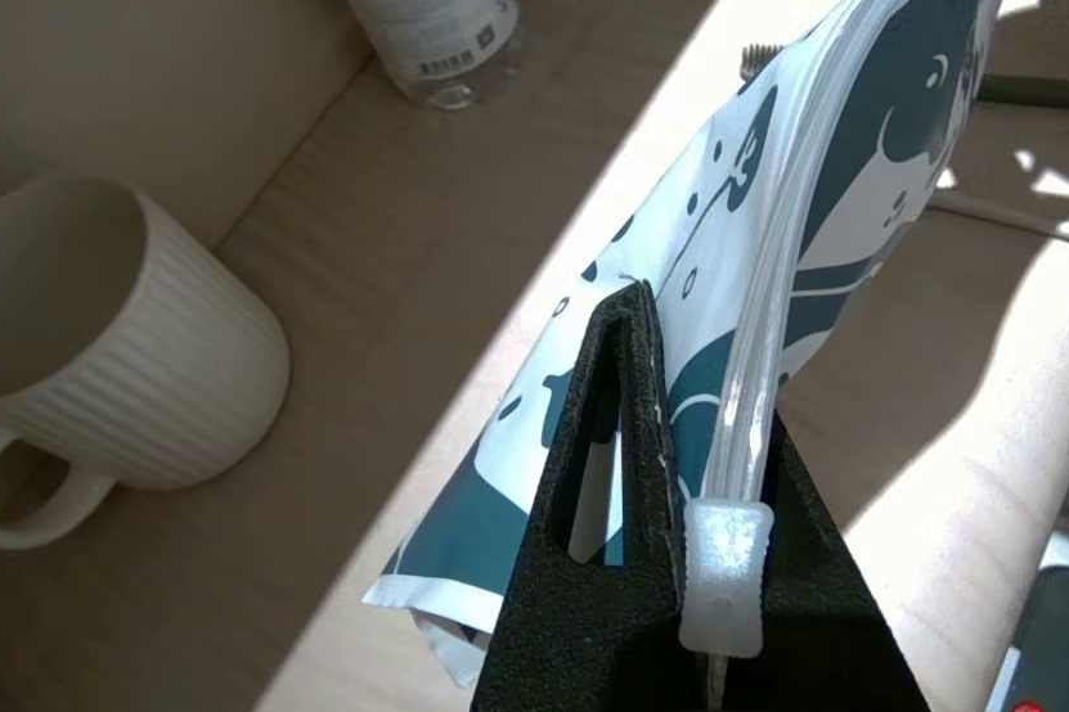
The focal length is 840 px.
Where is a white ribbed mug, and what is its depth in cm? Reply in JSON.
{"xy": [151, 324], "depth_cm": 26.9}
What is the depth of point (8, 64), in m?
0.290
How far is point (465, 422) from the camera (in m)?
0.324
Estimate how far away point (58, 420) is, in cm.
26.7
